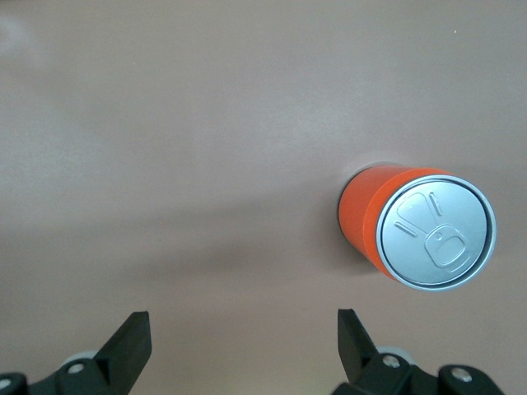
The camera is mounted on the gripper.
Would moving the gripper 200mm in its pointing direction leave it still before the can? Yes.
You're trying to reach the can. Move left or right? Right.
